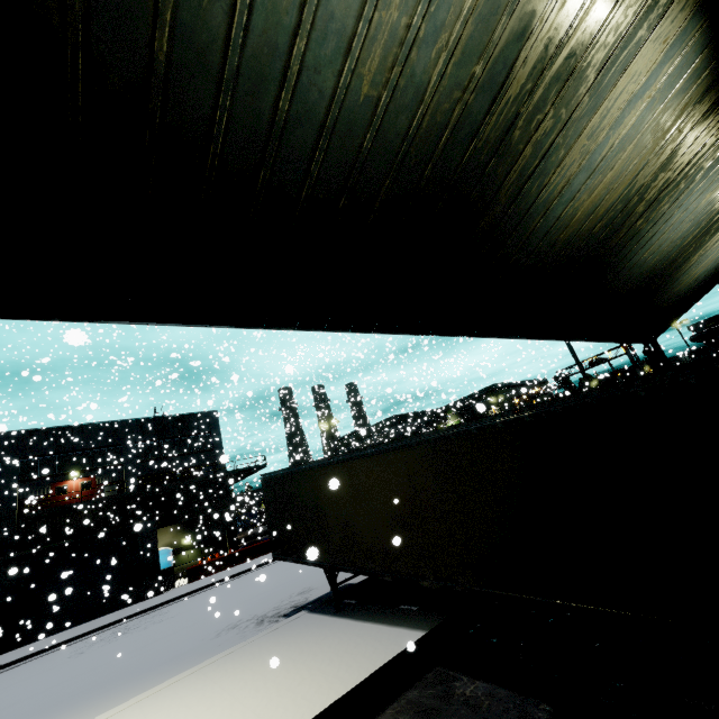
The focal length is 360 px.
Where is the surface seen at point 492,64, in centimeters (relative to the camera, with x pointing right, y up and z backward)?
(141, 313, -382)

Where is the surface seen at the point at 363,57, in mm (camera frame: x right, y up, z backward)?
(35, 2688, -3203)

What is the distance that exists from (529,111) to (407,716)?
8.91 m

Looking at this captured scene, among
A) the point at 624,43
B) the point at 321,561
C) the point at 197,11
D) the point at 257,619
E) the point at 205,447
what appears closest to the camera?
the point at 197,11

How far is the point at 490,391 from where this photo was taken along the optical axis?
250 feet

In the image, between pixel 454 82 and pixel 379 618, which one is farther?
pixel 379 618

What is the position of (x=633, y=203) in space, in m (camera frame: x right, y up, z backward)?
(5.48, 3.12, -7.21)

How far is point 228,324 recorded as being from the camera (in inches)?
177

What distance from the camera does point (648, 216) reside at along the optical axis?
790 cm

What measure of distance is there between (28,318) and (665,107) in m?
8.99

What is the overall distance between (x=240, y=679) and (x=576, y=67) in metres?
11.8

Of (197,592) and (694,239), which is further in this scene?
(197,592)

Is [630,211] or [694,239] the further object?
[694,239]

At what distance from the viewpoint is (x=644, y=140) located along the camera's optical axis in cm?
598

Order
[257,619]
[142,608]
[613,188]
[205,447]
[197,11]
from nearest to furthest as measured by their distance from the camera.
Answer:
1. [197,11]
2. [613,188]
3. [257,619]
4. [142,608]
5. [205,447]

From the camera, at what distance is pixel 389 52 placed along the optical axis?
3.27 meters

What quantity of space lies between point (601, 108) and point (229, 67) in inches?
199

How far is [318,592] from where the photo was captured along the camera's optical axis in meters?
13.6

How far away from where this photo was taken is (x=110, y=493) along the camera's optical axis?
31.6 meters

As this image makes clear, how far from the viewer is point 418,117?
151 inches

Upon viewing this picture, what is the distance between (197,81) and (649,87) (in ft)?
20.3

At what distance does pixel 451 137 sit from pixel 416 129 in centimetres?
53

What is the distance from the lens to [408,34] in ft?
10.6
